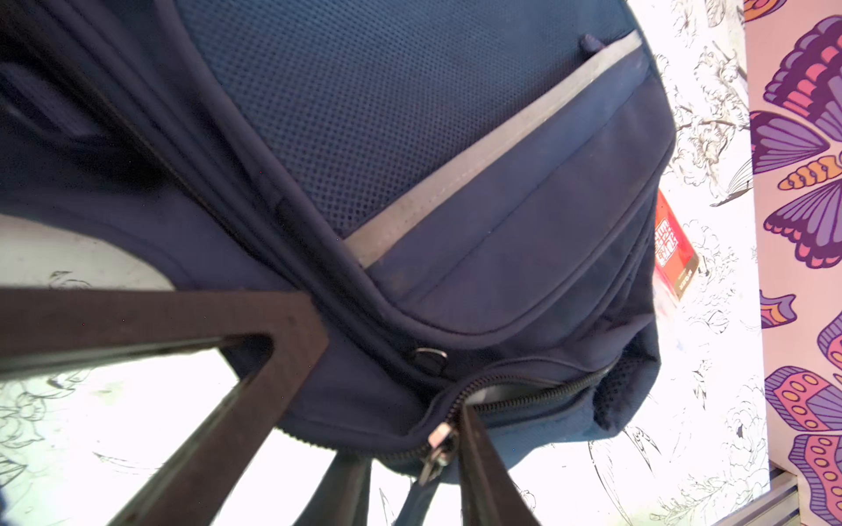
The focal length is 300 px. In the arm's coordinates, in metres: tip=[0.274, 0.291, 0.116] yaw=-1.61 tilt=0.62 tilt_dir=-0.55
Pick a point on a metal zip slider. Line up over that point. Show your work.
Metal zip slider: pixel (437, 440)
Spot straight below the gripper: (409, 425)
Error right in the image ≈ 0.003 m
Error up in the image ≈ 0.001 m
Image right, in the arm's axes = (cos(yaw), sin(yaw)) = (cos(-1.61), sin(-1.61)) = (-0.039, -0.999)
Image up, in the arm's axes = (-sin(yaw), cos(yaw)) = (0.999, -0.039)
Move = error right * image right + error up * image up = 0.003 * (-0.039, -0.999) + 0.001 * (0.999, -0.039) = (0.001, -0.003) m
New position = tip + move = (0.274, 0.291) + (0.001, -0.003) = (0.275, 0.288) m
Length of the move = sqrt(0.001^2 + (-0.003)^2) = 0.003 m
Lined up before the move (within 0.02 m)? 0.003 < 0.02, so yes
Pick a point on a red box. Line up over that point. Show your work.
Red box: pixel (674, 245)
Spot straight below the gripper: (409, 425)
Error right in the image ≈ 0.333 m
Error up in the image ≈ 0.074 m
Image right, in the arm's axes = (cos(yaw), sin(yaw)) = (cos(-1.61), sin(-1.61)) = (-0.039, -0.999)
Image up, in the arm's axes = (-sin(yaw), cos(yaw)) = (0.999, -0.039)
Move = error right * image right + error up * image up = 0.333 * (-0.039, -0.999) + 0.074 * (0.999, -0.039) = (0.061, -0.336) m
New position = tip + move = (0.274, 0.291) + (0.061, -0.336) = (0.335, -0.045) m
Length of the move = sqrt(0.061^2 + (-0.336)^2) = 0.341 m
Lined up before the move (within 0.02 m)? 0.341 >= 0.02, so no
